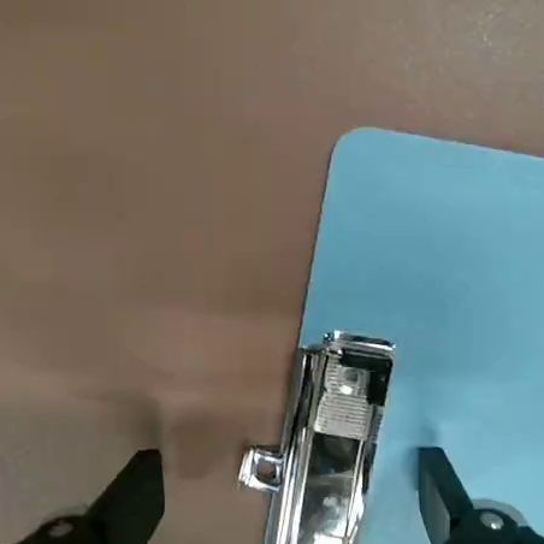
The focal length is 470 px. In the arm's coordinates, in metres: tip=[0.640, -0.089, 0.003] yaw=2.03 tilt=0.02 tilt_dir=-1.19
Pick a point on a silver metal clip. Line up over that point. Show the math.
Silver metal clip: pixel (317, 474)
Spot straight below the gripper: (294, 454)
Error right in the image ~ 0.007 m
Error up in the image ~ -0.002 m
Image right, in the arm's axes = (cos(yaw), sin(yaw)) = (cos(2.03), sin(2.03)) = (-0.443, 0.896)
Image up, in the arm's axes = (-sin(yaw), cos(yaw)) = (-0.896, -0.443)
Move = error right * image right + error up * image up = 0.007 * (-0.443, 0.896) + (-0.002) * (-0.896, -0.443) = (-0.001, 0.007) m
Target = tip + move = (0.640, -0.089) + (-0.001, 0.007) = (0.639, -0.082) m
Distance to move = sqrt((-0.001)**2 + 0.007**2) = 0.007 m
Lined up before the move (within 0.02 m)? 0.007 < 0.02, so yes
